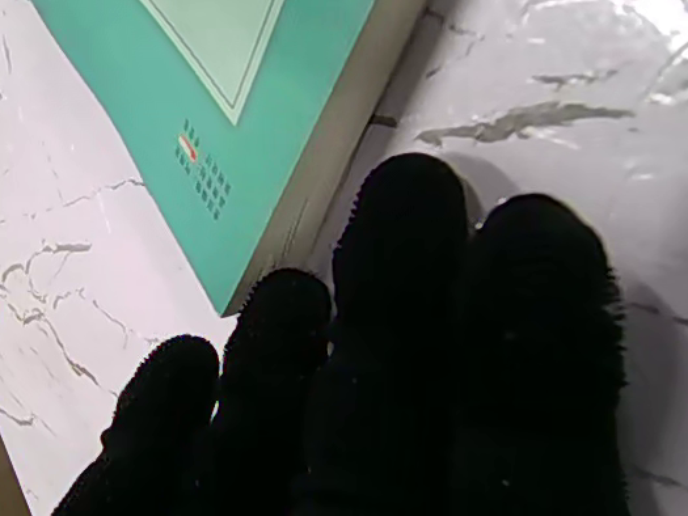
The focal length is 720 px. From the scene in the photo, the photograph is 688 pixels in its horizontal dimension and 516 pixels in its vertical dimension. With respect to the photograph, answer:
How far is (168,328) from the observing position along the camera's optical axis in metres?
0.205

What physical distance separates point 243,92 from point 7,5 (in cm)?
17.7

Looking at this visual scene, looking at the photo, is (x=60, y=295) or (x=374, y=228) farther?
(x=60, y=295)

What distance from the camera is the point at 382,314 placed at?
9.6 cm

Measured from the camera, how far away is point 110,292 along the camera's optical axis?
0.770ft

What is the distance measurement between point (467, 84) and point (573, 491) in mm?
59

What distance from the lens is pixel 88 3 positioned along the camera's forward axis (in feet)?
0.576

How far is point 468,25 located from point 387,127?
0.90 inches

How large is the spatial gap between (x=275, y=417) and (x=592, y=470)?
4.4 centimetres

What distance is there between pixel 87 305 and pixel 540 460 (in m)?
0.209

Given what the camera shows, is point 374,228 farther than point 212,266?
No

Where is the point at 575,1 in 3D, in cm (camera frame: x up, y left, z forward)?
(3.1, -2.8, 9.7)

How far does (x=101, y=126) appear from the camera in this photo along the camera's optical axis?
211 millimetres

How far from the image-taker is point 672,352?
0.098 m

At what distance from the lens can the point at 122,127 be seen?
17.3 cm

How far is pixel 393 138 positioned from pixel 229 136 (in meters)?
0.033

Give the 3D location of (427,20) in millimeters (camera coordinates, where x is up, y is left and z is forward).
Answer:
(36, -12, 115)

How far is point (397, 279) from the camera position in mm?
97

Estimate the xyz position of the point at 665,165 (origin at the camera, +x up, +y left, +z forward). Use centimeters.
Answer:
(1.1, -3.6, 9.4)

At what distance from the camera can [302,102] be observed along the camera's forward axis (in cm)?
12.1

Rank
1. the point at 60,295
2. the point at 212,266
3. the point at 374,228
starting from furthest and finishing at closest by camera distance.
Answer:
the point at 60,295
the point at 212,266
the point at 374,228

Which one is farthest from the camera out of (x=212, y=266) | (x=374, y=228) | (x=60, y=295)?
(x=60, y=295)
